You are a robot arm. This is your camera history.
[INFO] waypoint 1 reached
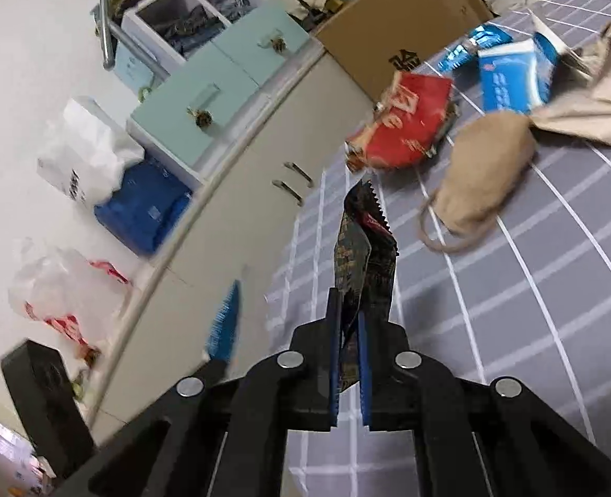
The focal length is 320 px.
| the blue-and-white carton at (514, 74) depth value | 18.6cm |
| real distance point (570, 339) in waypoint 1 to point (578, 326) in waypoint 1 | 0.7cm |
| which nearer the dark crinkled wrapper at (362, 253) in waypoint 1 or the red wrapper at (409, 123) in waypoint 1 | the dark crinkled wrapper |
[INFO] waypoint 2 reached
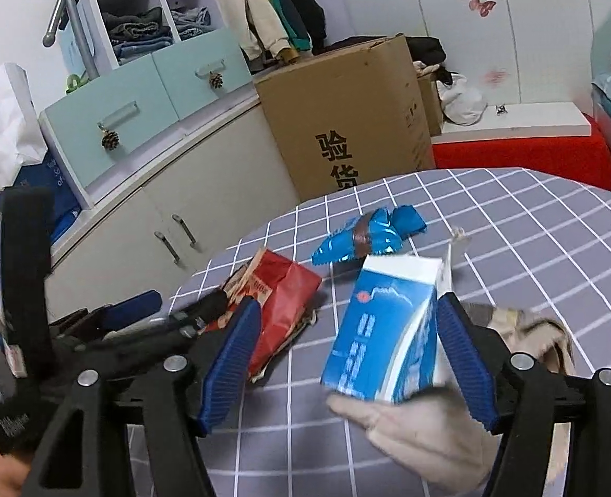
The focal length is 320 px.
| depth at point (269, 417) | 20.0cm |
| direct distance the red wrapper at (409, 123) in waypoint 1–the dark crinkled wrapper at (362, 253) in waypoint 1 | 17.3cm |
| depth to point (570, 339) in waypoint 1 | 9.9cm |
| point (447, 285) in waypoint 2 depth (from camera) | 16.8cm |
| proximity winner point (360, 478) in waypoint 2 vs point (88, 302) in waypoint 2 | point (360, 478) in waypoint 2 |
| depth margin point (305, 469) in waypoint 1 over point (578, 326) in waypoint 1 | 6.9cm |
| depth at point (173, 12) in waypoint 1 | 87.8cm |
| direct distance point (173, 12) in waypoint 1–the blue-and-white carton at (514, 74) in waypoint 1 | 120.3cm |
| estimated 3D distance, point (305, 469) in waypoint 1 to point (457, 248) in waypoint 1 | 16.8cm |
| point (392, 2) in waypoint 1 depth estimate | 72.5cm |
